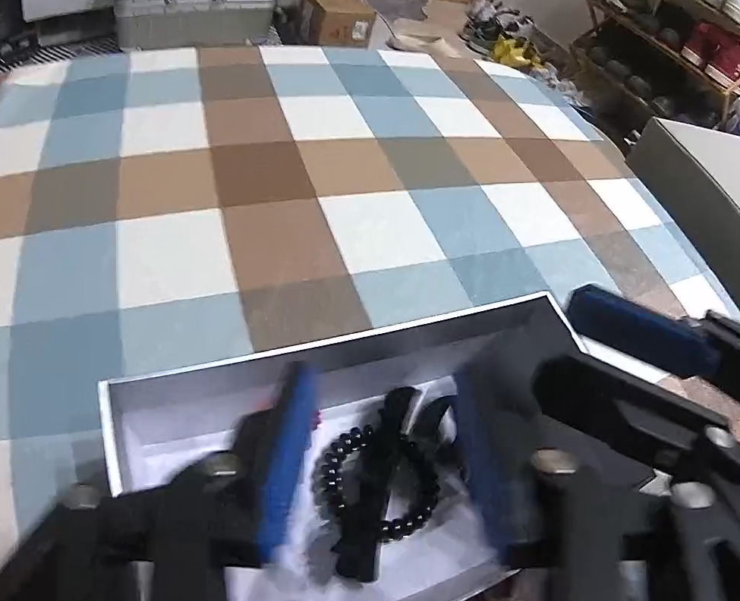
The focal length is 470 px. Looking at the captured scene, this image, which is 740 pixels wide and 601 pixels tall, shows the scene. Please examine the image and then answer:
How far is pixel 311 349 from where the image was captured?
15.7cm

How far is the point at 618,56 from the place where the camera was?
131.3cm

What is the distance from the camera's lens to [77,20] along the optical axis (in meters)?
1.109

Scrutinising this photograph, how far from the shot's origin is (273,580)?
158mm

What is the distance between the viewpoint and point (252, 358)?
148 millimetres

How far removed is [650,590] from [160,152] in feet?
1.094

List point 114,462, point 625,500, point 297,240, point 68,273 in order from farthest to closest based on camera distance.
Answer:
point 297,240
point 68,273
point 114,462
point 625,500

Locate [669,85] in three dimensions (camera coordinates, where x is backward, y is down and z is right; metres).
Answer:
(-1.187, -0.689, 0.985)

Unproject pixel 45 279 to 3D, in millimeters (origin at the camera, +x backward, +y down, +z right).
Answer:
(-209, -7, -176)

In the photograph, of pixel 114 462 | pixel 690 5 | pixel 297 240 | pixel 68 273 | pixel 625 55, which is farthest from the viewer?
pixel 625 55

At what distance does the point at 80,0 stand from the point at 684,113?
1964mm

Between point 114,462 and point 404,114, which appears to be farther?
point 404,114

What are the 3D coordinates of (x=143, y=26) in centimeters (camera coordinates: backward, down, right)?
(-101.8, -74.0, -63.7)

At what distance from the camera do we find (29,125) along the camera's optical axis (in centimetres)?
27.2

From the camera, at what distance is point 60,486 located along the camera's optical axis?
6.14 inches

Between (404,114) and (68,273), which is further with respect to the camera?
(404,114)

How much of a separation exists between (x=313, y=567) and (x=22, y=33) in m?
1.737

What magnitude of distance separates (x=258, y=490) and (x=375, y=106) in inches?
14.09

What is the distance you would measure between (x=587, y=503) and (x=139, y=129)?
0.345m

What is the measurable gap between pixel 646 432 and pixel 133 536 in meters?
0.104

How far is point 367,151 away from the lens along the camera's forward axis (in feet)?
1.097

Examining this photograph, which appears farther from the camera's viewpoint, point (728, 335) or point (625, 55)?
point (625, 55)

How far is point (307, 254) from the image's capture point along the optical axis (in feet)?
0.862
